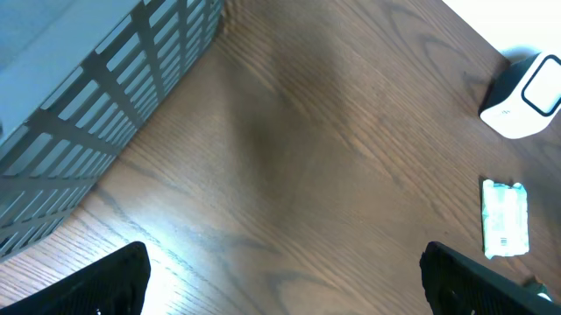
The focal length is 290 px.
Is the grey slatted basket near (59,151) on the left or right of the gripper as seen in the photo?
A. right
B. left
B
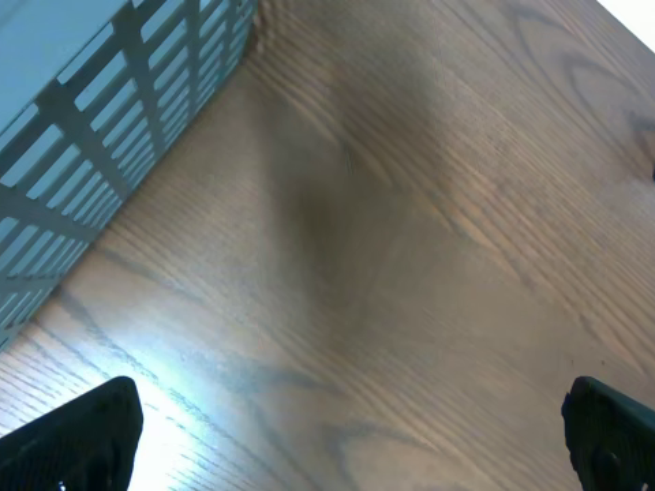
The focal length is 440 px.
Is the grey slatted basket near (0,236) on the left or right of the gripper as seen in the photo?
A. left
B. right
A
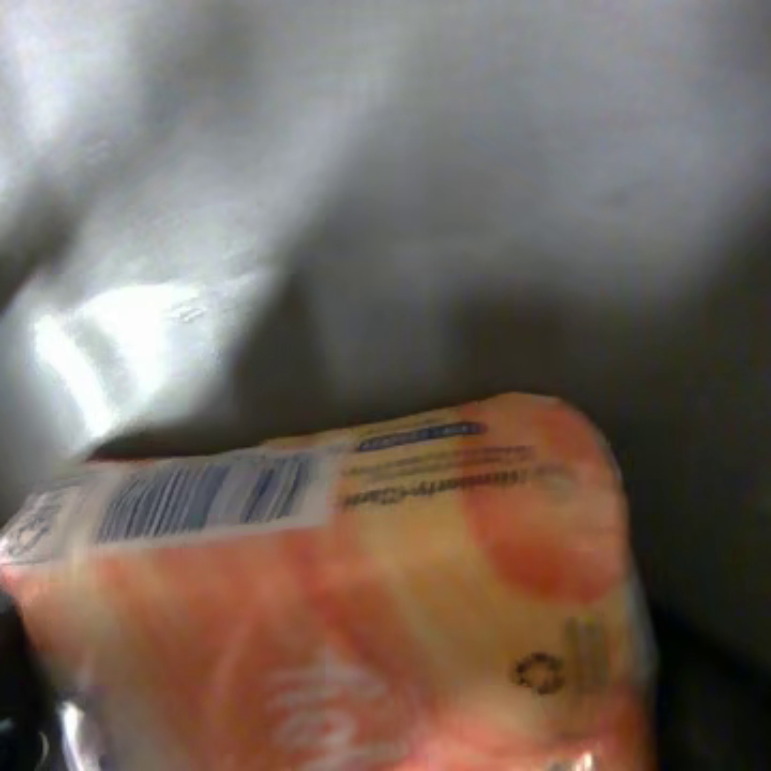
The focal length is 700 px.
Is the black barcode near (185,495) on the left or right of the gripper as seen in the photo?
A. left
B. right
A
